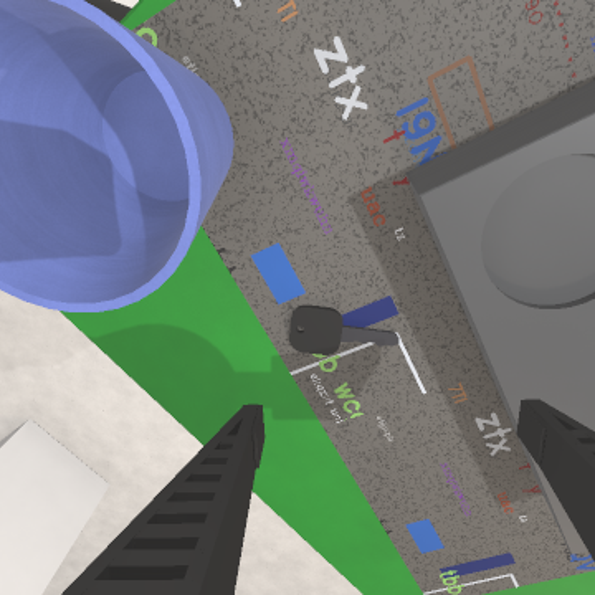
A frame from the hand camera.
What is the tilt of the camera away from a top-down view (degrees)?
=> 26
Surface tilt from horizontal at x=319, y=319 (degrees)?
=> 0
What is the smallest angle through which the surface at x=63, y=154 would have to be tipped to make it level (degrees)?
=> 81
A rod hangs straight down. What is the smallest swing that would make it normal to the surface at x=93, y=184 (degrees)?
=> 81
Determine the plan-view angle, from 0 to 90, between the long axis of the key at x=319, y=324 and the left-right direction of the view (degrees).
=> 5
